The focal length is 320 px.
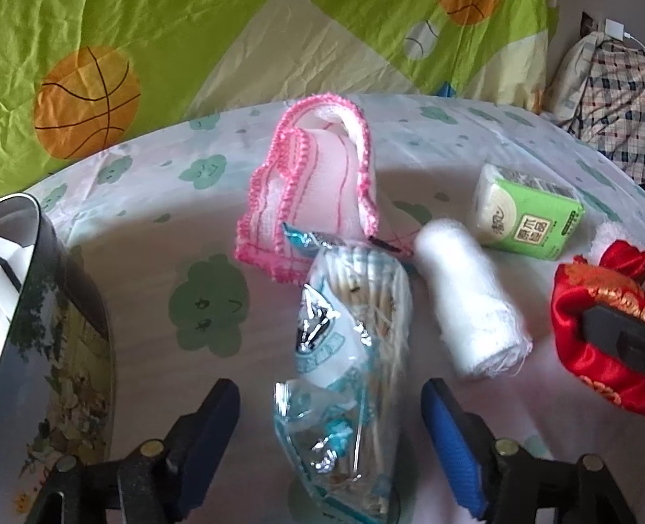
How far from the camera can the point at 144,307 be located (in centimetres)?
15.6

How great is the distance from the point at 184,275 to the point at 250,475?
0.115 metres

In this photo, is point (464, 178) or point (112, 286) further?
point (464, 178)

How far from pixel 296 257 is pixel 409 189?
134mm

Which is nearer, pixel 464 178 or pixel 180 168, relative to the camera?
pixel 464 178

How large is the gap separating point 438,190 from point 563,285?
0.461ft

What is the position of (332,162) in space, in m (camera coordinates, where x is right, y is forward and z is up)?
(0.004, 0.137, 0.044)

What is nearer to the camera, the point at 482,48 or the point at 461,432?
the point at 461,432

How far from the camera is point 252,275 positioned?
17.0cm

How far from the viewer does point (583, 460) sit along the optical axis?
0.171ft

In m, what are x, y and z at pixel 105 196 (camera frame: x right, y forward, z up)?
(-0.206, 0.251, 0.069)

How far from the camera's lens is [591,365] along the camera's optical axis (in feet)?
0.291

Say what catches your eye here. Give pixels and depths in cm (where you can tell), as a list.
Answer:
- cotton-swab packet (350, 342): 10.2 cm
- tin (25, 321)

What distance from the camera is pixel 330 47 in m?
0.365

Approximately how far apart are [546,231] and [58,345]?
0.251 m

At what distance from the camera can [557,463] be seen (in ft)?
0.187

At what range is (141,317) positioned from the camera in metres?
0.150

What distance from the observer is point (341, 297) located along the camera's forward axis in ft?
0.371
